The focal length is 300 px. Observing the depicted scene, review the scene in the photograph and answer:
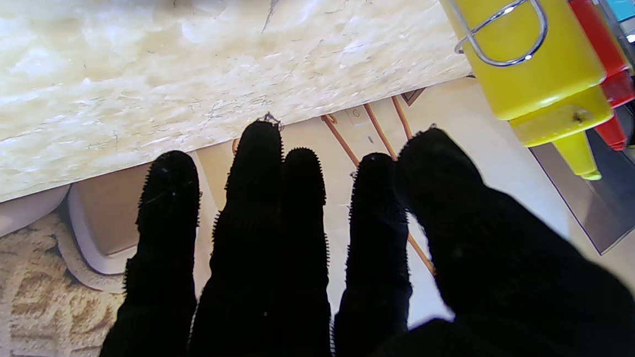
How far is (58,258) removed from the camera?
0.918ft

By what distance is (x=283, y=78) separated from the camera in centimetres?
28.9

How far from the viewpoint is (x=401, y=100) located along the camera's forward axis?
59.0 cm

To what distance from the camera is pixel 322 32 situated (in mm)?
233

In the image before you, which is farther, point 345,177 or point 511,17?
point 345,177

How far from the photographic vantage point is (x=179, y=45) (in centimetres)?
17.6

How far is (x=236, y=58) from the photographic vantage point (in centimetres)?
21.6

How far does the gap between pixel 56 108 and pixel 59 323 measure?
20.4 cm

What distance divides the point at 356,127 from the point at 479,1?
1.266ft

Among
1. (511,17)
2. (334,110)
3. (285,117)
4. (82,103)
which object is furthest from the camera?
(334,110)

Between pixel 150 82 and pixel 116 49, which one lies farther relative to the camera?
pixel 150 82

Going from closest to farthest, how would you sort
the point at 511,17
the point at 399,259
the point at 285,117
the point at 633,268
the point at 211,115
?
the point at 399,259 < the point at 511,17 < the point at 211,115 < the point at 285,117 < the point at 633,268

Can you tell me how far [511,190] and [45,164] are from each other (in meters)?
0.697

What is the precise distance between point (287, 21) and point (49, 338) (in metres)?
0.332

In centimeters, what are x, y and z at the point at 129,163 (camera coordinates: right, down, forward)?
(-21.3, -1.7, 32.8)

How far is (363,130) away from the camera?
53.9cm

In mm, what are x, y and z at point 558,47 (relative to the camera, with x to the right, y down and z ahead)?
(108, -59, 138)

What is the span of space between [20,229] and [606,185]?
0.983m

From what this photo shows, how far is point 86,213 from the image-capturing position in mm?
307

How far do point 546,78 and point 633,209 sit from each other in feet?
2.543

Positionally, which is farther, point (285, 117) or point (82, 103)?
point (285, 117)

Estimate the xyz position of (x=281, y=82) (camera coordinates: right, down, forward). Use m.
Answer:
(-0.036, -0.095, 0.295)

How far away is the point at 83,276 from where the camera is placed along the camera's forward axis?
28.2 cm
